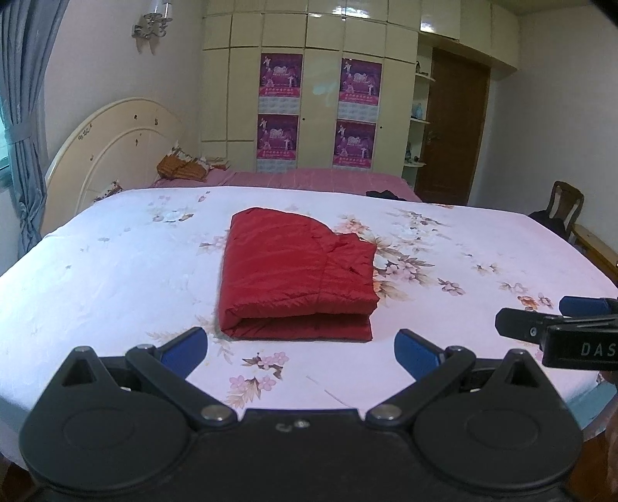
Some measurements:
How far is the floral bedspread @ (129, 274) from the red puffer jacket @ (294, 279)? about 32.0 centimetres
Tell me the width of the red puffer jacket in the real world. about 22.1 centimetres
